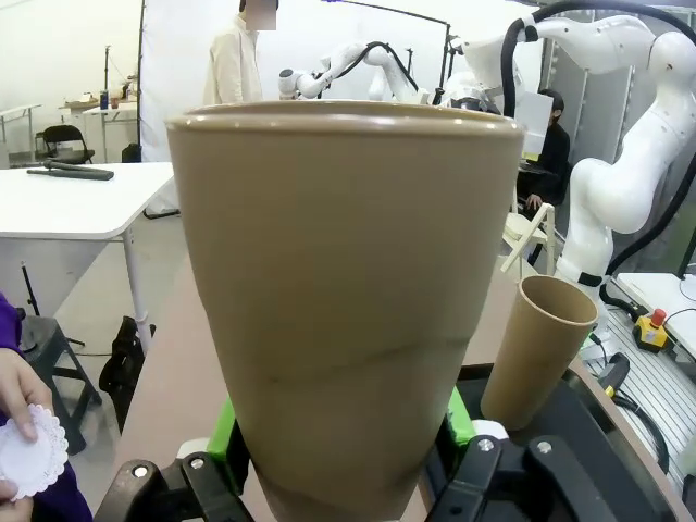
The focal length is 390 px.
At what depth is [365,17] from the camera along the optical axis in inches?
101.22

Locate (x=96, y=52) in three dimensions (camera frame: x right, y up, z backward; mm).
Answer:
(-2501, 2132, -2954)

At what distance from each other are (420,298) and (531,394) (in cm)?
35.7

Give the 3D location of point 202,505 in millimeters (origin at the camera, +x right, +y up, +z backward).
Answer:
(-33, -55, -74)

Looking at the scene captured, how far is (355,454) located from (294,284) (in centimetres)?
4.8

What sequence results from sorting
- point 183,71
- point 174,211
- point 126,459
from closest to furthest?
point 126,459 → point 183,71 → point 174,211

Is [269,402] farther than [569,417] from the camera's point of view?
No

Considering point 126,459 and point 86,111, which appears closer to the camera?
point 126,459

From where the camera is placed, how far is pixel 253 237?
2.36 inches

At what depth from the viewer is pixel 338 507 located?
0.099 metres

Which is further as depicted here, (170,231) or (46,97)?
(46,97)

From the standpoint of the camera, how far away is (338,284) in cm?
6.2

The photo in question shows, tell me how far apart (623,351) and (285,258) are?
0.980 meters

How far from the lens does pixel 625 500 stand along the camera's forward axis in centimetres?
28.6

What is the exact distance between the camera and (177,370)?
0.411 metres

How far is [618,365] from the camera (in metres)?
0.644

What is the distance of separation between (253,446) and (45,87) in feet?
15.716

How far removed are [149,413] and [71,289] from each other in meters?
2.049

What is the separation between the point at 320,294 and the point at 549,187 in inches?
102.09

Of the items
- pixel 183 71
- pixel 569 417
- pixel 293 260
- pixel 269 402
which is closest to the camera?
pixel 293 260

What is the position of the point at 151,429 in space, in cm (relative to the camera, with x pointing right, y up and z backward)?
(-19.3, -16.2, -33.4)

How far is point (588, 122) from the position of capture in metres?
2.915

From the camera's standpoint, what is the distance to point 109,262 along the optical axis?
2177 millimetres
